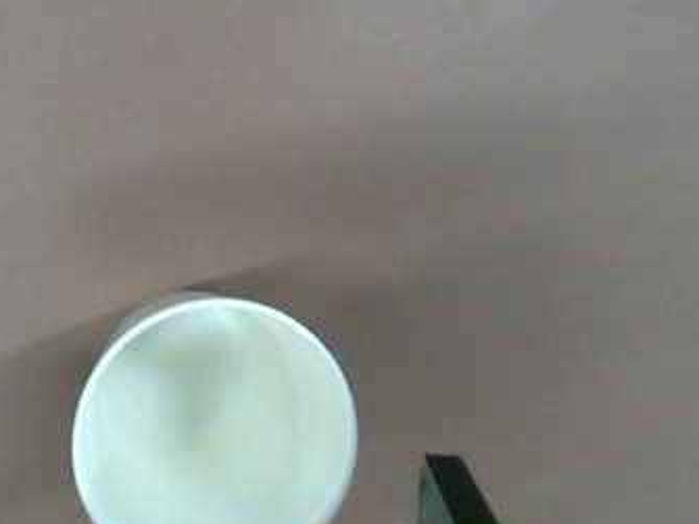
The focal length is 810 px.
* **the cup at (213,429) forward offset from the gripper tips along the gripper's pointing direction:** 0.12 metres
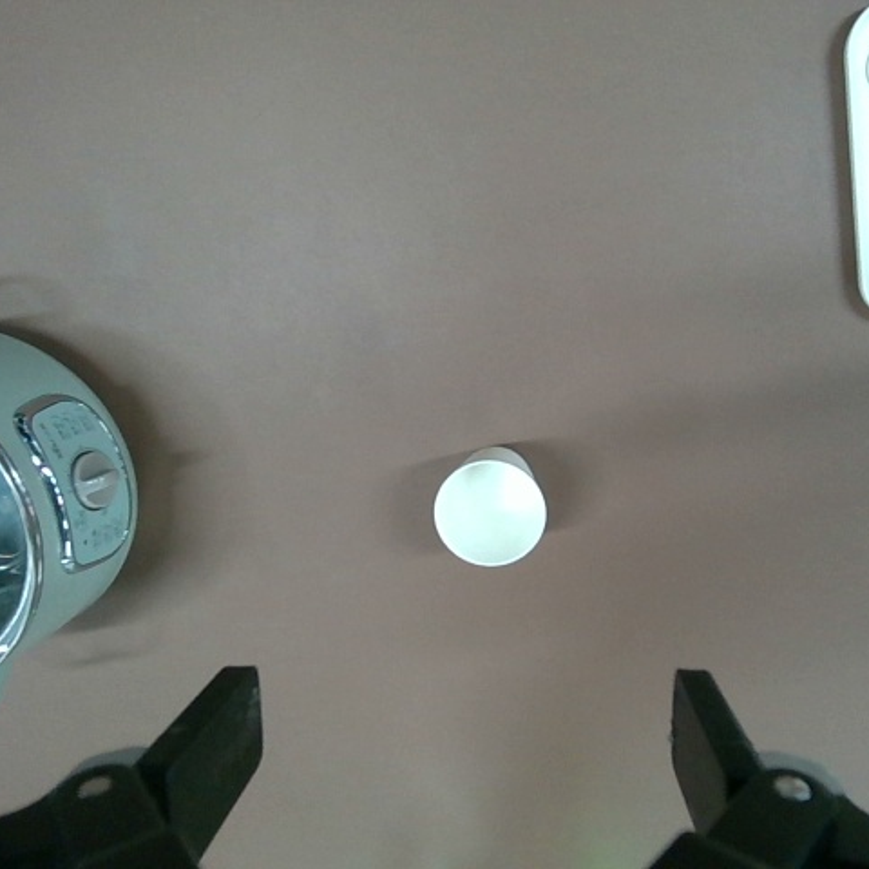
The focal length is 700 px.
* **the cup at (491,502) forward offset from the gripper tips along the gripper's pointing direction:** 0.31 metres
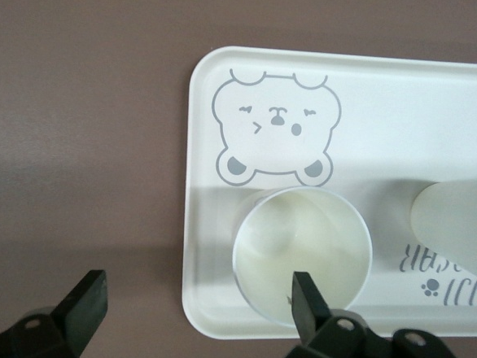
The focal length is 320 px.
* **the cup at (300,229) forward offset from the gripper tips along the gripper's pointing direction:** 0.08 metres
